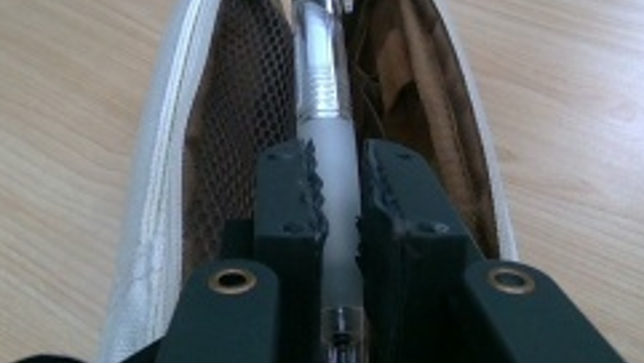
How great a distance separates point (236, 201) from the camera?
0.173 meters

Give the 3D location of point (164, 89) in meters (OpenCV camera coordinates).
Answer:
(-0.040, -0.023, 0.144)

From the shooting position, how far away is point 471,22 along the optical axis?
1.139 feet

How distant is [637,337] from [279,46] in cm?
17.5

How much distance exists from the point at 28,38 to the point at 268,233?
32.2cm

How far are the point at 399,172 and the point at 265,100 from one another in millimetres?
132

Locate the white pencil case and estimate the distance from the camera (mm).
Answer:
[164, 166], 124 mm

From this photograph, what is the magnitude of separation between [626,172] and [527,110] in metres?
0.054

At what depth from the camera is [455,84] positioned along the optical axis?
0.153 m

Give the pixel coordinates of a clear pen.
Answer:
[319,76]

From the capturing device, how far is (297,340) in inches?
3.11

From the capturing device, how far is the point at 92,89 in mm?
305

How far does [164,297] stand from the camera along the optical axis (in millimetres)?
88

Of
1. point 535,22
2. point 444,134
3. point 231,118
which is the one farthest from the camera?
point 535,22

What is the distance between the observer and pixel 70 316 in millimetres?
224

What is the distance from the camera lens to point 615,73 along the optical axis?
1.053ft

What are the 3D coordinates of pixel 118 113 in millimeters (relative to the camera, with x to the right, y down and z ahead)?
(-106, -35, 295)

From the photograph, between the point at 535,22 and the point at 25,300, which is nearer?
the point at 25,300

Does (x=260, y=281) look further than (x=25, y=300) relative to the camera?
No
